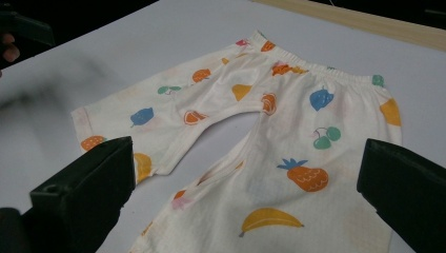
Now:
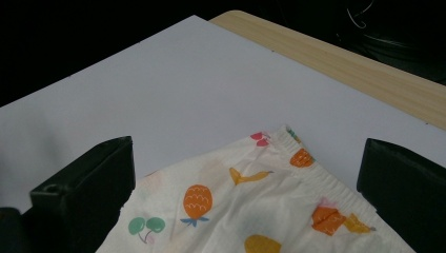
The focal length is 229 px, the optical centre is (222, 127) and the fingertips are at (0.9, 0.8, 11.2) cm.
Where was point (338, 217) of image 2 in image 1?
[287, 68]
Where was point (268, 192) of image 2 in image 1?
[246, 64]
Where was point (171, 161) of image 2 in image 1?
[182, 62]
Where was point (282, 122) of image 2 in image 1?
[255, 28]
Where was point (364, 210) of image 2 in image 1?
[304, 63]
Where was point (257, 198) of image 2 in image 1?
[239, 69]
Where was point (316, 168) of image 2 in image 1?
[276, 49]
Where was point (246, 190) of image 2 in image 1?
[232, 65]
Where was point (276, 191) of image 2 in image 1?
[251, 63]
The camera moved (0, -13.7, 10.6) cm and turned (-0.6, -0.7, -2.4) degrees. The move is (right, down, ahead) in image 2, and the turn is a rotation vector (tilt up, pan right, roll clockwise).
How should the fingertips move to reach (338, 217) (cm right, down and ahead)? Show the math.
In image 1: (287, 68)
Lens distortion: small
Without the rotation = (287, 68) rotated by (0.6, 0.7, 2.4) degrees = (293, 68)
Disparity in y = 68 - 217 = -149 px
Pixels from centre = 68 - 127 = -59 px
Depth = (focal length * move down - pixels from centre * move ahead) / disparity = (229 * (-13.7) - (-59) * 10.6) / (-149) = (-3137.3 - (-625.4)) / (-149) = -2511.9 / (-149) = 16.9 cm
Right of the camera = (x - centre x) * depth / focal length = (338 - 222) * 16.9 / 229 = 8.6 cm
Down from the camera = (y - centre y) * depth / focal length = (217 - 127) * 16.9 / 229 = 6.6 cm
From the fingertips = (right, down, depth) - fingertips = (8.6, 6.6, 16.9) - (0.9, 0.8, 11.2) = (7.7, 5.8, 5.7) cm
Is that point where the fingertips would close? no
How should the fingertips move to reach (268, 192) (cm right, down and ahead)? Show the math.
In image 1: (246, 64)
Lens distortion: small
Without the rotation = (246, 64) rotated by (0.6, 0.7, 2.4) degrees = (252, 62)
Disparity in y = 62 - 192 = -130 px
Pixels from centre = 62 - 127 = -65 px
Depth = (focal length * move down - pixels from centre * move ahead) / disparity = (229 * (-13.7) - (-65) * 10.6) / (-130) = (-3137.3 - (-689)) / (-130) = -2448.3 / (-130) = 18.8 cm
Right of the camera = (x - centre x) * depth / focal length = (268 - 222) * 18.8 / 229 = 3.8 cm
Down from the camera = (y - centre y) * depth / focal length = (192 - 127) * 18.8 / 229 = 5.3 cm
From the fingertips = (right, down, depth) - fingertips = (3.8, 5.3, 18.8) - (0.9, 0.8, 11.2) = (2.9, 4.5, 7.6) cm
Is that point where the fingertips would close? no
